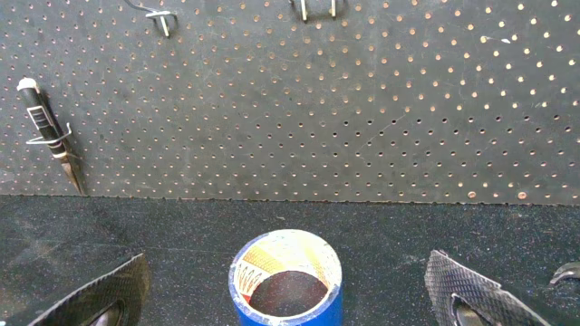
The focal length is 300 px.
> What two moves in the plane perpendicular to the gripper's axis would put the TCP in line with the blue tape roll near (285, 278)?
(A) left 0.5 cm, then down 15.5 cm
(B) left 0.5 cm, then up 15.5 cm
A
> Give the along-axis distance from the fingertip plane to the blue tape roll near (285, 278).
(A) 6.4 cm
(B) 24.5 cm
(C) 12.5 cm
C
